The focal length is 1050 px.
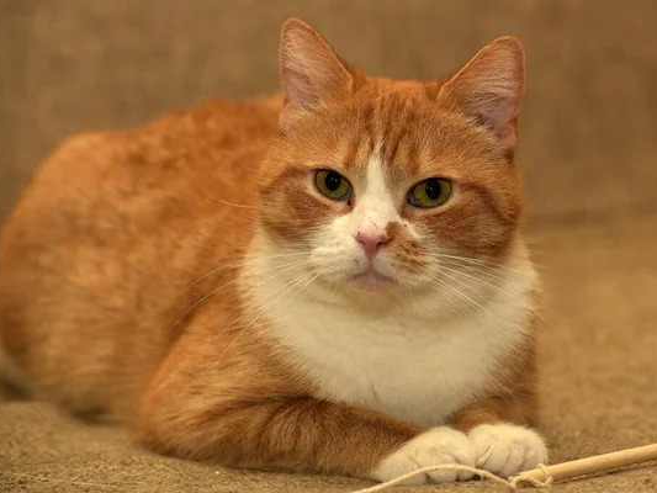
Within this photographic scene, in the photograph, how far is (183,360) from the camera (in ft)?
8.32

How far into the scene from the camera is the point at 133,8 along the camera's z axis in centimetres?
467

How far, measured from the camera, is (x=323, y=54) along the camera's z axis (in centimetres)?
245

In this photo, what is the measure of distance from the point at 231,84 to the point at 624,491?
319 centimetres

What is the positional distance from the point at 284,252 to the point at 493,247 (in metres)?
0.47

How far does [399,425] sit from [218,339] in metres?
0.52

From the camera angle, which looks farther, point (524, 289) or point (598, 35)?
point (598, 35)

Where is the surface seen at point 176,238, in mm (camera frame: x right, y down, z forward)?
(-419, -22, 2908)

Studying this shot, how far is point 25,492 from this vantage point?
2146 millimetres

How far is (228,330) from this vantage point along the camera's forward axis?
2.51 m

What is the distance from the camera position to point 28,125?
465 cm

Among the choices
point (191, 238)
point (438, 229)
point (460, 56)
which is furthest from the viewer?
point (460, 56)

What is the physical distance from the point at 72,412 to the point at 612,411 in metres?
1.52

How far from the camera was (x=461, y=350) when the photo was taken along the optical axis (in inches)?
94.5

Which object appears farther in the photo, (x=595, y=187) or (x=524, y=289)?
(x=595, y=187)

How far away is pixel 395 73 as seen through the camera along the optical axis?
493 cm

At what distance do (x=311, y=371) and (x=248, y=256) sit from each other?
0.34 metres

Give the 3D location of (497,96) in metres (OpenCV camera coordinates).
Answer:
(0.39, -0.35, 2.42)

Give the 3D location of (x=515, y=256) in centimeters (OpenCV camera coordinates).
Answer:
(44, 2, 248)

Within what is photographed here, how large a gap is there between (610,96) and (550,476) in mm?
3394

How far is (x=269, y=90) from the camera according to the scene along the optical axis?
483cm

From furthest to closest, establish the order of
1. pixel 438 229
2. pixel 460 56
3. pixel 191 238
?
pixel 460 56, pixel 191 238, pixel 438 229

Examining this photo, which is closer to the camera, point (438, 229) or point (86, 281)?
point (438, 229)
